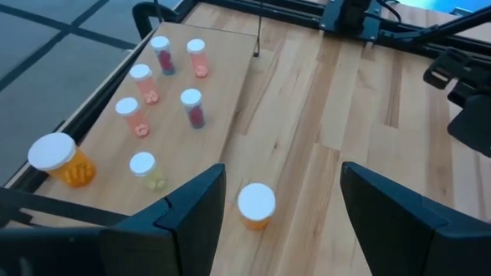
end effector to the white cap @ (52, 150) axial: 17.5 cm
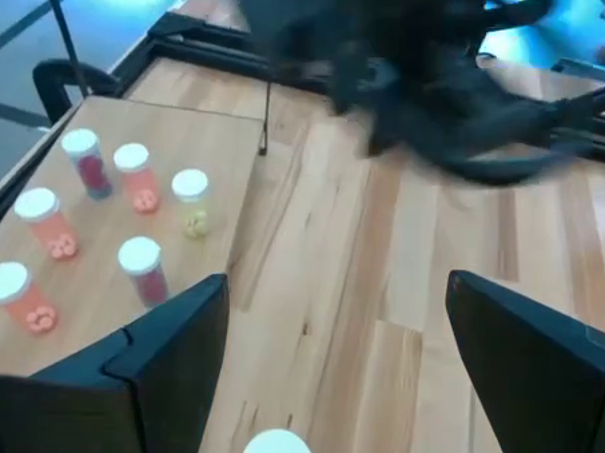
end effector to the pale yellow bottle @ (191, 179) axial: 22.1 cm
